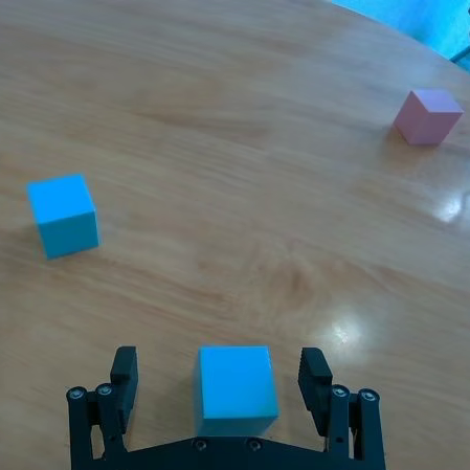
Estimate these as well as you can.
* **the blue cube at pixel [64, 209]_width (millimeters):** 30
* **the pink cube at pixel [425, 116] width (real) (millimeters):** 42
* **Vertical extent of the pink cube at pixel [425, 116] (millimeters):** 31
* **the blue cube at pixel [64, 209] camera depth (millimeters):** 212
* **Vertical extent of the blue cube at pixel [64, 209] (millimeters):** 30
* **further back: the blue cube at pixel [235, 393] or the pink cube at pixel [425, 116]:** pink cube
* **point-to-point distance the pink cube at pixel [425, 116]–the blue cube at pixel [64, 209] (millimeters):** 271
